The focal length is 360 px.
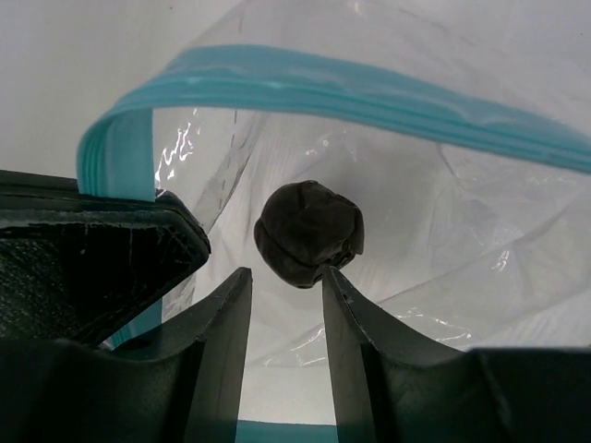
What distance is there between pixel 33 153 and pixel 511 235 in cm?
42.0

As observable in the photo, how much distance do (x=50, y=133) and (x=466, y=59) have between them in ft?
1.183

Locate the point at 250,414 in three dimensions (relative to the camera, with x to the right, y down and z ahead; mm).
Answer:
(-37, 159, 301)

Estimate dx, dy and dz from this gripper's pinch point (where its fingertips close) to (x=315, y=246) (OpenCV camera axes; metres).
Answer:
(0.014, -0.009, 0.039)

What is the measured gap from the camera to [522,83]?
8.04 inches

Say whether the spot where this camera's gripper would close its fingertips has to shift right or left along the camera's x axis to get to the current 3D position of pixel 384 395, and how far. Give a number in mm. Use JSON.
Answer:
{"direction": "right", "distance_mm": 17}

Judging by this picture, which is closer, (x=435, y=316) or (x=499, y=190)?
(x=499, y=190)

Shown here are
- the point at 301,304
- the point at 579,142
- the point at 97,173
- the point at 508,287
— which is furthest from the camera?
the point at 301,304

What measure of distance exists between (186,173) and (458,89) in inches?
8.03

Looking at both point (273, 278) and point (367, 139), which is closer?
point (367, 139)

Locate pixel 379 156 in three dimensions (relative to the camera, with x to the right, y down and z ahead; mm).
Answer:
(55, -45, 238)

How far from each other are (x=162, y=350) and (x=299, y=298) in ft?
0.682

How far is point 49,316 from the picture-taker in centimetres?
6.0

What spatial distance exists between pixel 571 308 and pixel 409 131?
142 mm

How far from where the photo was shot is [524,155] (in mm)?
209

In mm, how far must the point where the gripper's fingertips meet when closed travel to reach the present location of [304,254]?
41

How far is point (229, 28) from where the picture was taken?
262 mm

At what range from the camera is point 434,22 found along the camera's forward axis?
0.216 m

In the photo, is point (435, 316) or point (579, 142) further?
point (435, 316)

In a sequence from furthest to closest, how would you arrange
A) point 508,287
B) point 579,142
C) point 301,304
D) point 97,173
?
point 301,304 → point 508,287 → point 579,142 → point 97,173

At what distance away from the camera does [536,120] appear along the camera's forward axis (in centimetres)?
20.4

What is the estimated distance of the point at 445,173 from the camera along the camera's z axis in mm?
225

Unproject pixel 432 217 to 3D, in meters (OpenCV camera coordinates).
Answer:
(0.088, -0.005, 0.231)

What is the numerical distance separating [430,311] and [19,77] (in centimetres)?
42.4

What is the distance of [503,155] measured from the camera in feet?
0.697

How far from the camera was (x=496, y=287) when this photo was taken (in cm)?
22.2

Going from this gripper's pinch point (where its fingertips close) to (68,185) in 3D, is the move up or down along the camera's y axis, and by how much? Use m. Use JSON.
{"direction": "up", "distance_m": 0.027}
